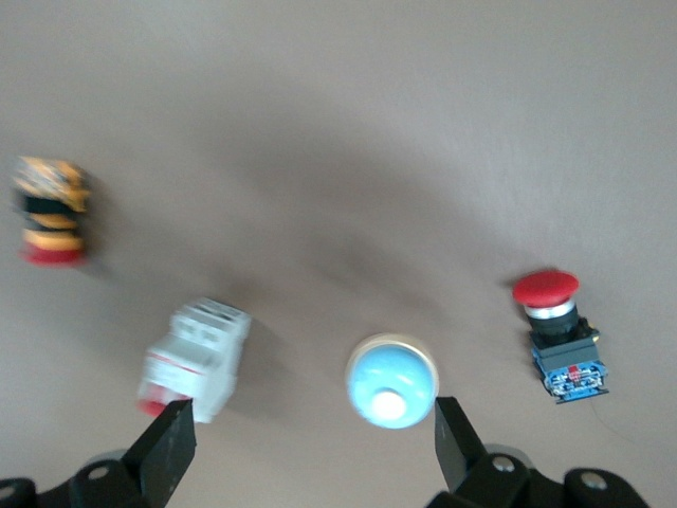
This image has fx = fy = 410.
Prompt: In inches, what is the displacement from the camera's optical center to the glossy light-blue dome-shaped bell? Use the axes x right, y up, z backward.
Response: 1.3, -3.0, -10.6

